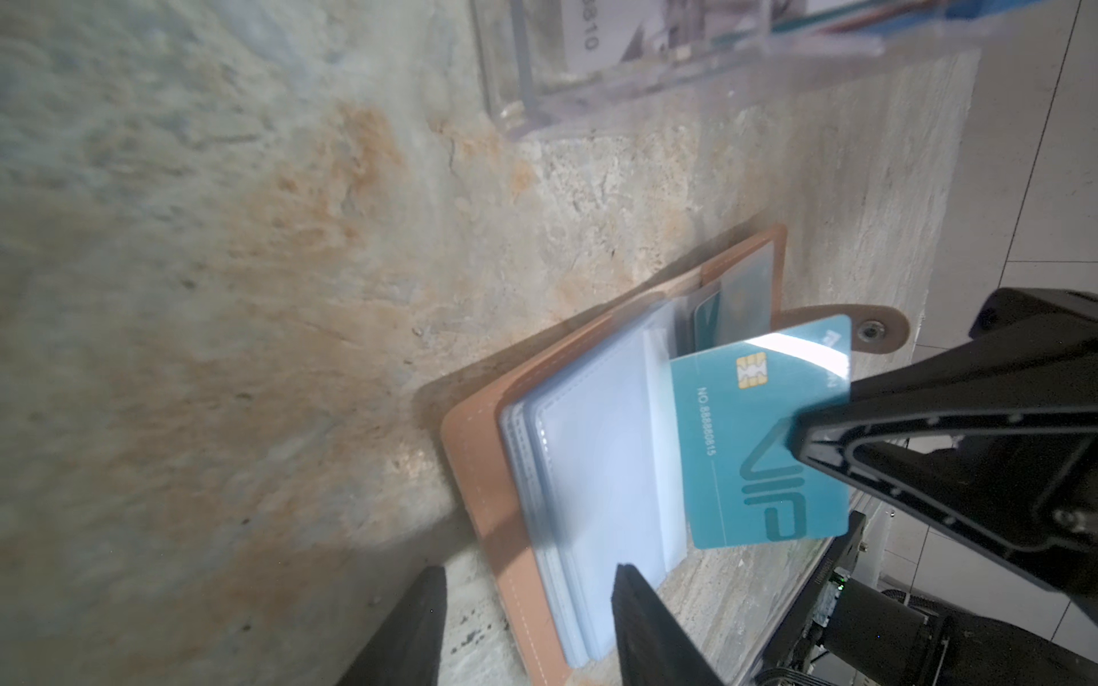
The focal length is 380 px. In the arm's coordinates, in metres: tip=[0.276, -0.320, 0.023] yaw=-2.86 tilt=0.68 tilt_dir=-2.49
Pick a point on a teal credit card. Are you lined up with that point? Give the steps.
Teal credit card: pixel (755, 452)
Where the gripper would land if it went straight down: (501, 557)
Error right in the image ≈ 0.093 m
Error up in the image ≈ 0.009 m
Image right, in the arm's axes = (cos(yaw), sin(yaw)) = (cos(-2.86), sin(-2.86)) = (-0.961, -0.278)
Image up, in the arm's axes = (-sin(yaw), cos(yaw)) = (0.278, -0.961)
Move = error right × image right + error up × image up = 0.093 × (-0.961, -0.278) + 0.009 × (0.278, -0.961) = (-0.087, -0.035) m
Goal = tip + move = (0.276, -0.320) + (-0.087, -0.035) = (0.189, -0.355) m
Distance to move = √((-0.087)² + (-0.035)²) = 0.094 m
Lined up (within 0.02 m)? 0.094 ≥ 0.02, so no
